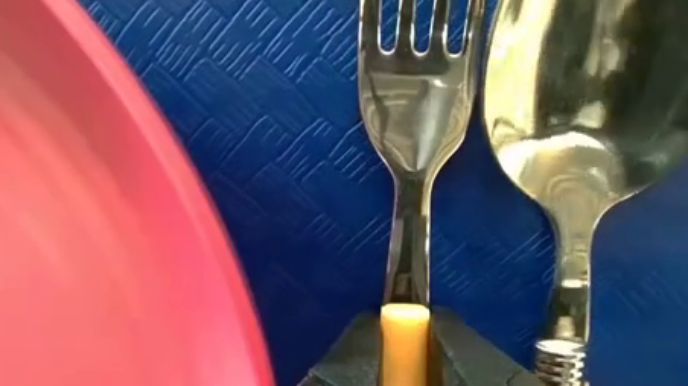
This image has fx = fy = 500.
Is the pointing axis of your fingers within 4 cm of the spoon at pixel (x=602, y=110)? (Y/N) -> N
